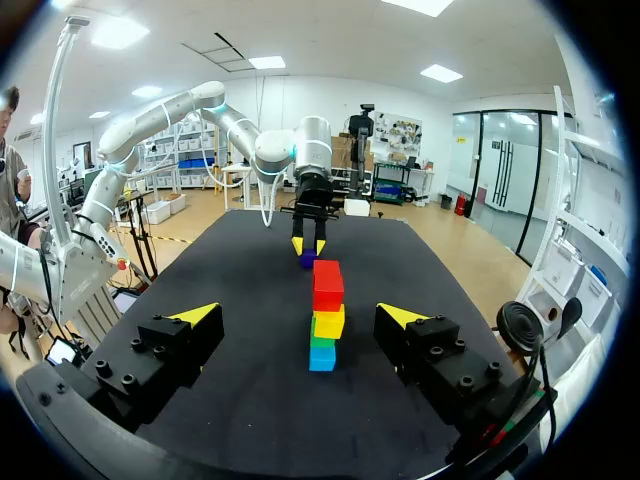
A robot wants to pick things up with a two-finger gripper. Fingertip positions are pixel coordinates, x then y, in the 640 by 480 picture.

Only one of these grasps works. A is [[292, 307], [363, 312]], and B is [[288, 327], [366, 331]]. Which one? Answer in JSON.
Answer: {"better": "A", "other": "misses"}

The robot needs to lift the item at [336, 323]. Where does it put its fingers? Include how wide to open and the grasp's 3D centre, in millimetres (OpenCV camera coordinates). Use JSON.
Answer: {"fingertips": [[303, 297], [347, 298]], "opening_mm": 52, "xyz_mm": [23, 76, 240]}

